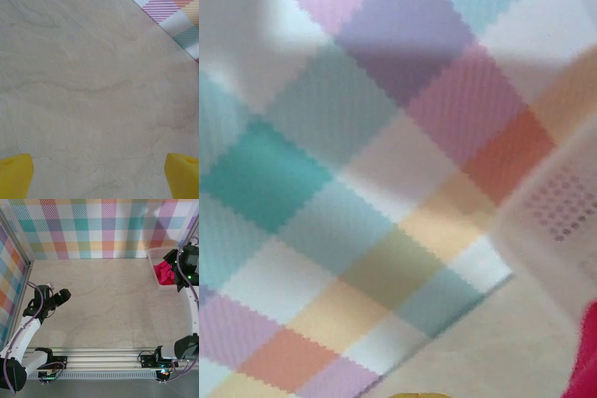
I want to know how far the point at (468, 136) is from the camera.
469 mm
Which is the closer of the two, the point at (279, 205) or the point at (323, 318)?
The point at (279, 205)
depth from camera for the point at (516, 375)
495 mm
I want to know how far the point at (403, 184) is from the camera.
479 mm
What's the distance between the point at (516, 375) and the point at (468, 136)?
254 mm
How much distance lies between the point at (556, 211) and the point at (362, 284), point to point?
221 mm
